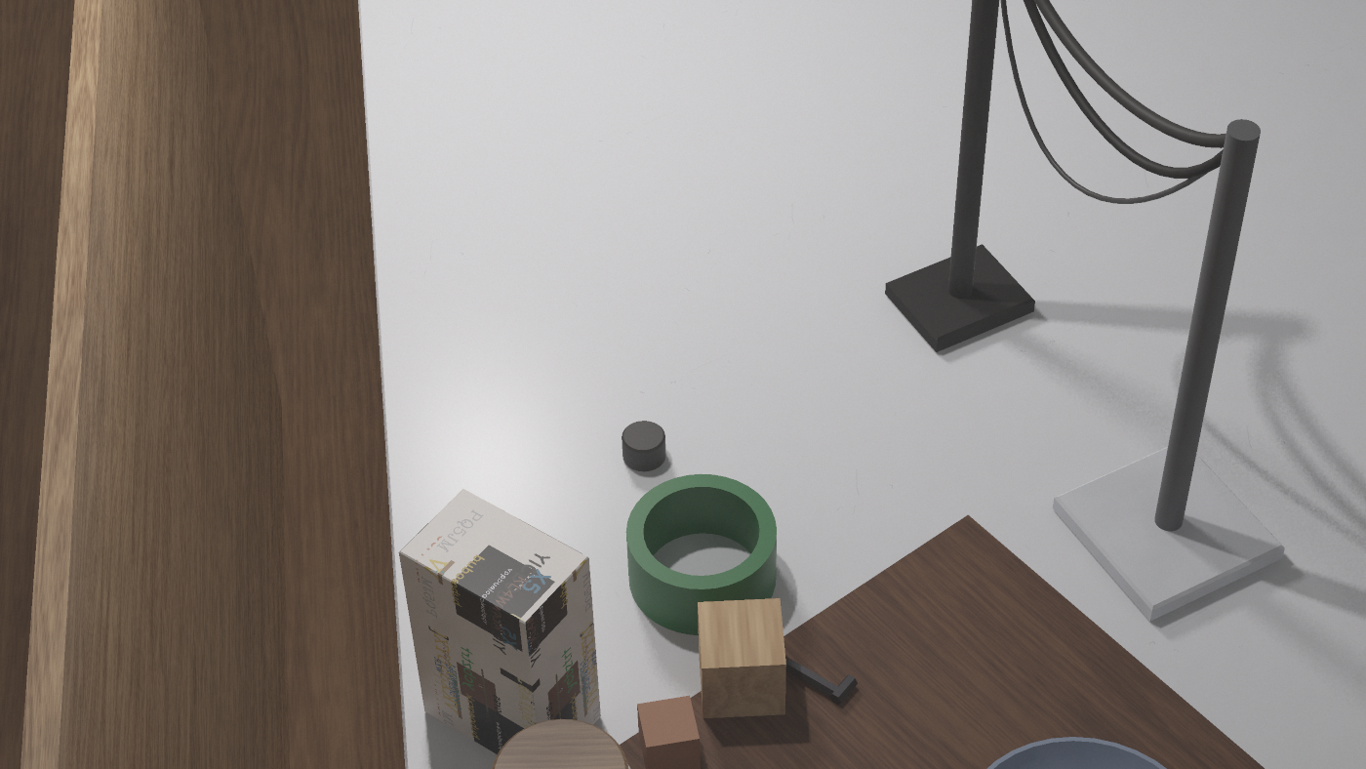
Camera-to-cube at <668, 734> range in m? 1.49
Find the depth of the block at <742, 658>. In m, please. 1.51
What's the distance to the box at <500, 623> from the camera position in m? 1.41
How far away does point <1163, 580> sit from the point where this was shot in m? 1.59
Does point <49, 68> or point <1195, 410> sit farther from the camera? point <49, 68>
